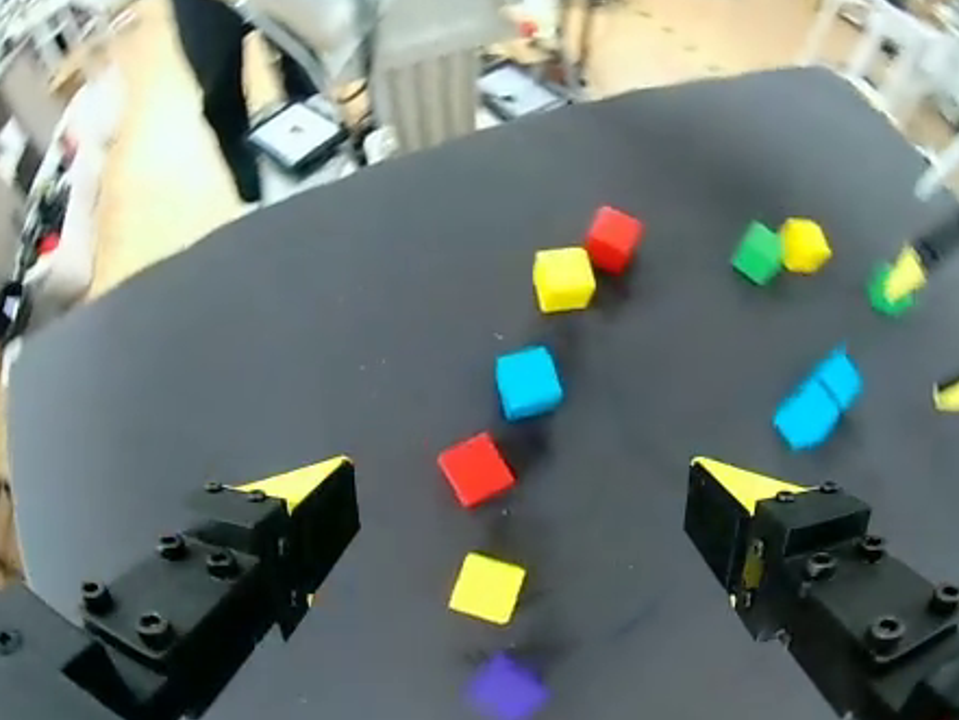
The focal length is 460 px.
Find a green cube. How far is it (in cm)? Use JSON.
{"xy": [757, 259], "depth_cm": 32.3}
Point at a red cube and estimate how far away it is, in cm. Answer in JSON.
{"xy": [472, 466], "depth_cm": 22.5}
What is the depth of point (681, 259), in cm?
33.8
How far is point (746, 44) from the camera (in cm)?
198.2
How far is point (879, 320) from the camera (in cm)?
32.9
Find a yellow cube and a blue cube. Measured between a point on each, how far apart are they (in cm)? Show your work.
Yellow cube: at (564, 281), depth ≈ 28.3 cm
Blue cube: at (527, 375), depth ≈ 25.2 cm
Gap in the image plane ≈ 5.7 cm
Depth gap = 28.3 − 25.2 = 3.1 cm
Total distance = √(gap in the image plane² + depth gap²) = √(5.7² + 3.1²) = 6.5 cm
